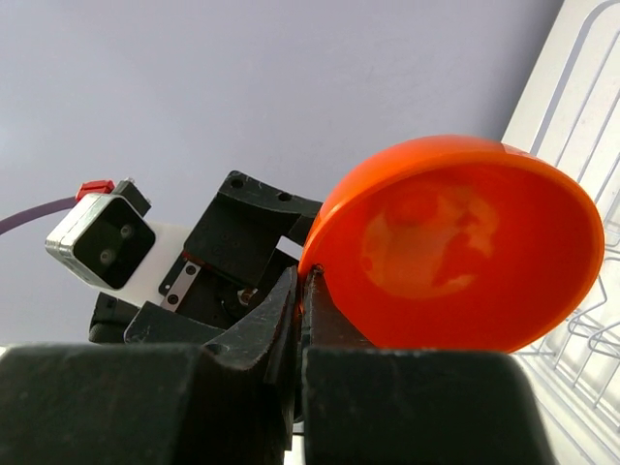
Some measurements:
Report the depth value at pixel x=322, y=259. 17.0 centimeters.
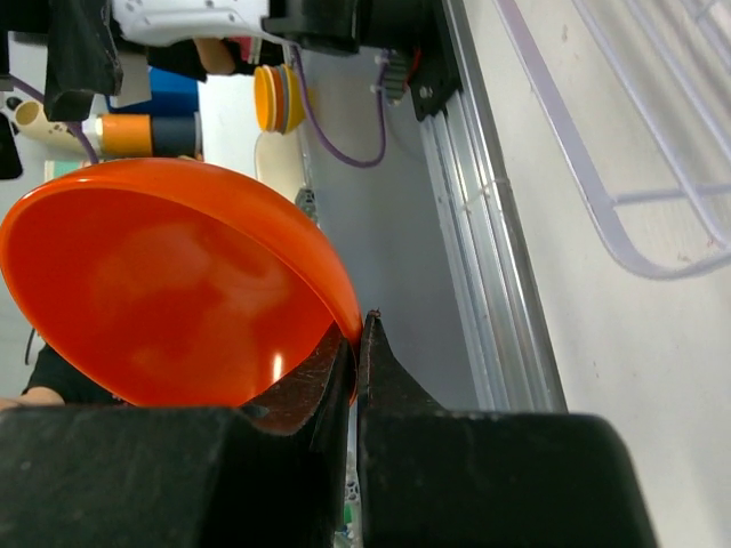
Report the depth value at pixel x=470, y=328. 40.9 centimeters.
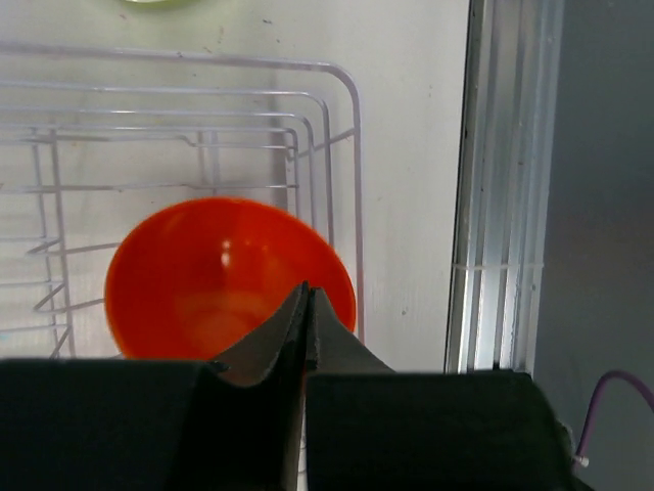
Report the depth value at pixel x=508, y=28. 37.0 centimeters.
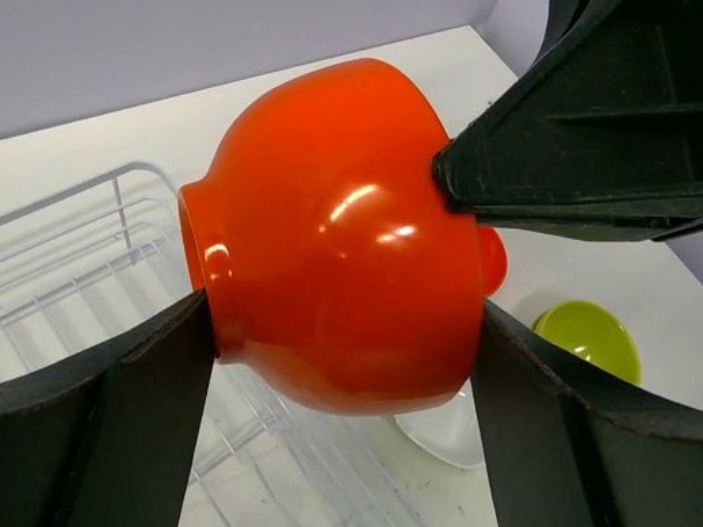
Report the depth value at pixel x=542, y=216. 12.9 centimeters.
